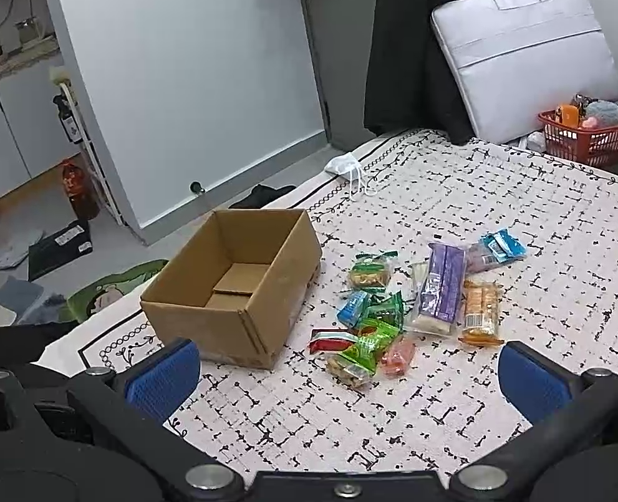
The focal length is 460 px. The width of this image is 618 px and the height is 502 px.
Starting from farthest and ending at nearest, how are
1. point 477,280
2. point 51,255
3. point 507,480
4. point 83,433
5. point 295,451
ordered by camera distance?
point 51,255
point 477,280
point 295,451
point 83,433
point 507,480

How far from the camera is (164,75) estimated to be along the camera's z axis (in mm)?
1471

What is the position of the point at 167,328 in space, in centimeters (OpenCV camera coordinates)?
(-16.8, 9.2, 52.9)

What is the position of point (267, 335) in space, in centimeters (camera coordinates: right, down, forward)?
(-4.5, 9.1, 49.8)

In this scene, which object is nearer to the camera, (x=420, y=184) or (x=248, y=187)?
(x=420, y=184)

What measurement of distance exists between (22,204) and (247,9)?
5.377ft

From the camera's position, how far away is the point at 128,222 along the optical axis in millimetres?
1725

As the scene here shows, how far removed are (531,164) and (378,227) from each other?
291 millimetres

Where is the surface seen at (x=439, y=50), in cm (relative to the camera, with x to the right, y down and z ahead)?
(23.7, -37.0, 78.0)

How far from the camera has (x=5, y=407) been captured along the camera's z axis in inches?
2.88

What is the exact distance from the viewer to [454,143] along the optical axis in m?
0.817

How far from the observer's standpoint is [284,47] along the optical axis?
5.615 ft

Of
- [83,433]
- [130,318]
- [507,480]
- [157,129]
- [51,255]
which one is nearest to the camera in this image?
[507,480]

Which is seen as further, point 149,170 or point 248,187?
point 248,187

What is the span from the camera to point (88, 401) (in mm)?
78

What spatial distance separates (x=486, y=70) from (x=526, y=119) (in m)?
0.120

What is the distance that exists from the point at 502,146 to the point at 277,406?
0.592 m

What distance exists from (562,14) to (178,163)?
1336 millimetres

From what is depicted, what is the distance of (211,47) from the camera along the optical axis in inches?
60.37

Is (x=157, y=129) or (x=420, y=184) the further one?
(x=157, y=129)

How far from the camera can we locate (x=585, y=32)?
747 mm

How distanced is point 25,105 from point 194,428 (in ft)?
7.994

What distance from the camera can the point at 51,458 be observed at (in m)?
0.056
